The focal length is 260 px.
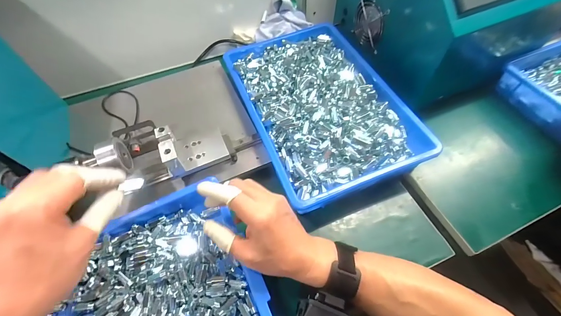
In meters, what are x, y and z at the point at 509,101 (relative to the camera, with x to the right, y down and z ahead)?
(0.439, -0.107, 0.502)

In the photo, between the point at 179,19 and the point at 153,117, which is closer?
the point at 153,117

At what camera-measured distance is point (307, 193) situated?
1.358 ft

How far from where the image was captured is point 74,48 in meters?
0.50

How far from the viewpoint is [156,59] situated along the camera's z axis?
1.910ft

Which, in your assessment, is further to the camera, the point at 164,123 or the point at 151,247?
the point at 164,123

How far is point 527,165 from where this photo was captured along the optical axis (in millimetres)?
457

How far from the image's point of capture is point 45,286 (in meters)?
0.20

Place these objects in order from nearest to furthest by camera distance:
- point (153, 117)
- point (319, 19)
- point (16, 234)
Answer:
point (16, 234) < point (153, 117) < point (319, 19)

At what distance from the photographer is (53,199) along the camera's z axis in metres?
0.20

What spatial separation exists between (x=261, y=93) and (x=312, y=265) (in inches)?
11.50

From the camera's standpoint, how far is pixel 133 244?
0.36 m

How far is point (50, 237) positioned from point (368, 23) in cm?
56.1

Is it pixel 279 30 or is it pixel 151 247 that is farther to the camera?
pixel 279 30

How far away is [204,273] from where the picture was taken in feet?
1.13

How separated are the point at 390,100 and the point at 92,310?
533 millimetres

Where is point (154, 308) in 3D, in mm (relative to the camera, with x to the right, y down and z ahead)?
(-156, 186, 324)

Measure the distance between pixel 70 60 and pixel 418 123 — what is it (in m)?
0.64

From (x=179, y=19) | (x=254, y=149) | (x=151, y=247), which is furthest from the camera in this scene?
(x=179, y=19)

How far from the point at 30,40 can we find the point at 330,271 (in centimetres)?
60.4

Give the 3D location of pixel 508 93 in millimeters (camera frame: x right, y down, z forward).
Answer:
(433, -123, 498)

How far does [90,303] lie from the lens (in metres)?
0.34

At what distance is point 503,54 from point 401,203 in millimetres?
403
